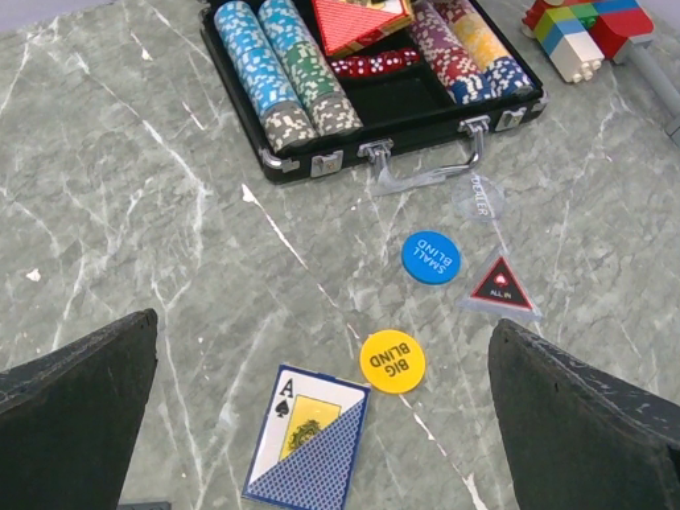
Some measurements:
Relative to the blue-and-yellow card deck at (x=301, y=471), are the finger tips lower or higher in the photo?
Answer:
Higher.
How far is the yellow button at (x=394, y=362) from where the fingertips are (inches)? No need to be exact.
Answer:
Roughly 11 inches.
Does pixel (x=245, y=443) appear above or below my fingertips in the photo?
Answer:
Below.
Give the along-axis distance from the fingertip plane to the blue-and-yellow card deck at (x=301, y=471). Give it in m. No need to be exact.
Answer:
Roughly 0.04 metres.
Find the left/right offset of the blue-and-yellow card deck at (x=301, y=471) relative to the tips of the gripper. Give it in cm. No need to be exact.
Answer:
Left 2 centimetres.
